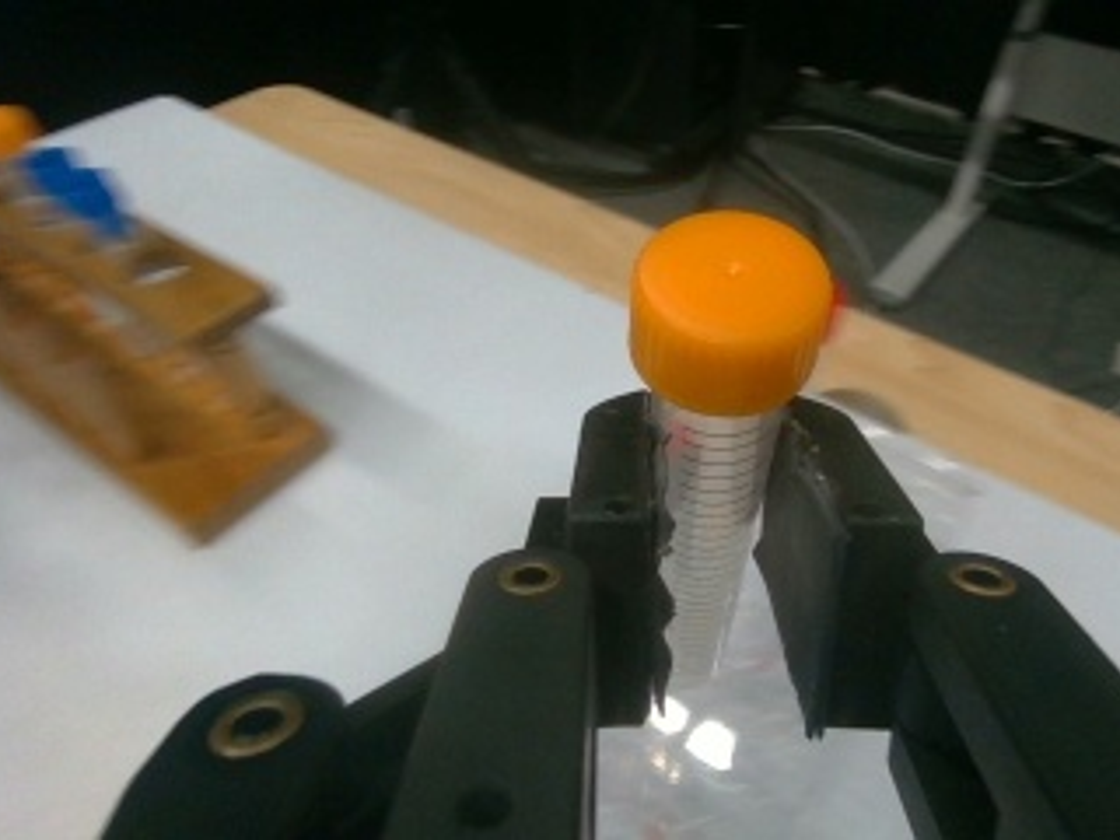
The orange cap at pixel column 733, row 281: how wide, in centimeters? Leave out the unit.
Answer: 1.7
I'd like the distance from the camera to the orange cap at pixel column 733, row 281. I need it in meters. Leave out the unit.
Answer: 0.065
